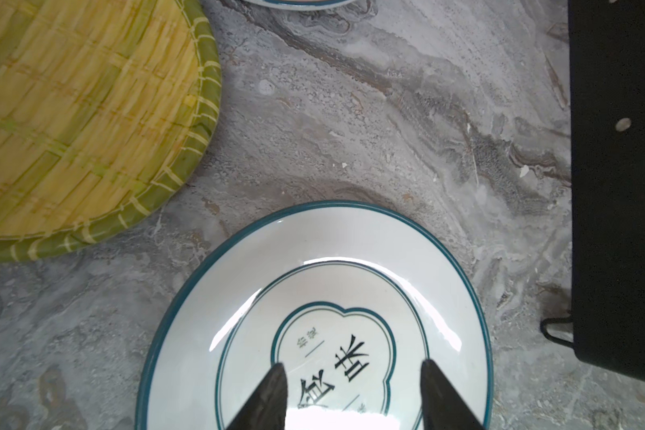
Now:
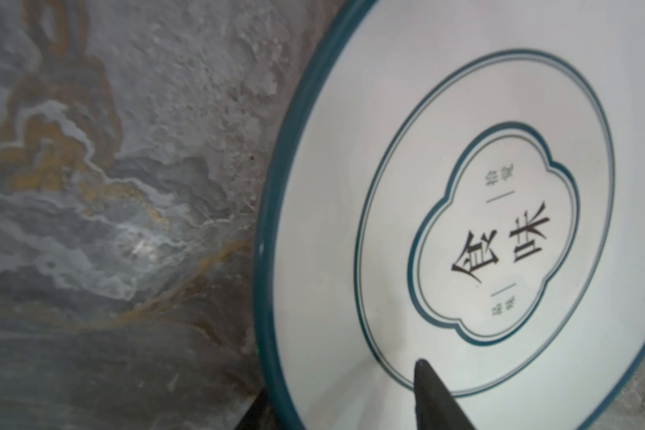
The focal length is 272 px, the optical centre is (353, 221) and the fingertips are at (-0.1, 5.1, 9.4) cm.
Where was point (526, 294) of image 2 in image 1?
[373, 397]
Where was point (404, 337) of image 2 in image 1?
out of view
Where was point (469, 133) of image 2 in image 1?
[274, 327]
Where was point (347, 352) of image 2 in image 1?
out of view
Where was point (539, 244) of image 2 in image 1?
[365, 361]
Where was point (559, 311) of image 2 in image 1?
[413, 396]
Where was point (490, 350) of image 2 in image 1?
out of view
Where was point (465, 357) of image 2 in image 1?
out of view
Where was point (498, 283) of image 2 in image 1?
[343, 401]
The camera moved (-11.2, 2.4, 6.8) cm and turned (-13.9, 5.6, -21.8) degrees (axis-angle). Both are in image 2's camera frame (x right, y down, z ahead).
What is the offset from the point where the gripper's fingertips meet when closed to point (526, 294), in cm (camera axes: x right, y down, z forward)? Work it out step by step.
Match in image 1: (373, 397)
Lens distortion: small
Without the rotation = (373, 397) rotated by (13.9, -5.6, 21.8) degrees = (298, 308)
Shift in x = 298 − 526 = -228 px
Pixels from centre = 298 − 353 = -55 px
Depth = (focal length × move right − pixels from centre × move ahead) / shift = (272 × (-11.2) − (-55) × 6.8) / (-228) = (-3046.4 − (-374)) / (-228) = -2672.4 / (-228) = 11.7 cm
Right of the camera ≈ 7.4 cm
Down from the camera ≈ 2.9 cm
Offset = (right, down, depth) − fingertips = (7.4, 2.9, 11.7) − (-0.1, 5.1, 9.4) = (7.5, -2.2, 2.3) cm
Would closing now pinch that exact spot? no
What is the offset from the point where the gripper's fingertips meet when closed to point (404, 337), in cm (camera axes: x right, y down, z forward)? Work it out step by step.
Match in image 1: out of view, so can't triangulate
Depth ≈ 10.2 cm
Right of the camera ≈ 1.9 cm
Down from the camera ≈ 4.0 cm
Offset = (right, down, depth) − fingertips = (1.9, 4.0, 10.2) − (-0.1, 5.1, 9.4) = (2.0, -1.1, 0.8) cm
Would closing now pinch that exact spot? maybe
